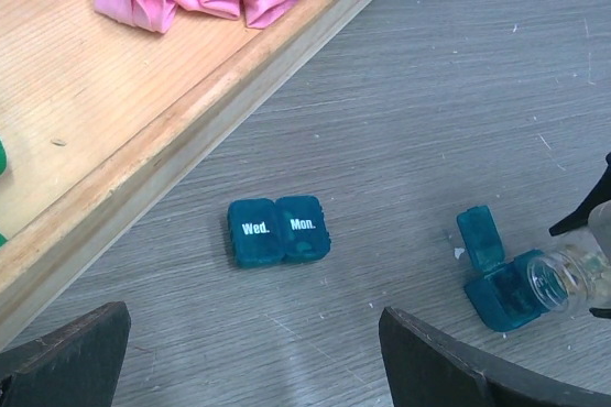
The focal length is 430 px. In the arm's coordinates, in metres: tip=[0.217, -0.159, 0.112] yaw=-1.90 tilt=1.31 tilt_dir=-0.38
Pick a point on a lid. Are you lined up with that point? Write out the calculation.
Lid: pixel (477, 226)
Going straight down, the gripper lands at: (218, 370)
Gap right in the image ≈ 0.159 m
Gap up in the image ≈ 0.092 m
Image right, in the arm's axes = (cos(yaw), sin(yaw)) = (cos(-1.90), sin(-1.90)) = (-0.323, -0.946)
Image up, in the arm's axes = (-sin(yaw), cos(yaw)) = (0.946, -0.323)
Move = gap right × image right + gap up × image up = 0.159 × (-0.323, -0.946) + 0.092 × (0.946, -0.323) = (0.036, -0.180) m
Target = tip + move = (0.217, -0.159) + (0.036, -0.180) = (0.253, -0.339) m
Length of the move = √(0.036² + (-0.180)²) = 0.184 m
Lined up (within 0.02 m)? 0.184 ≥ 0.02, so no
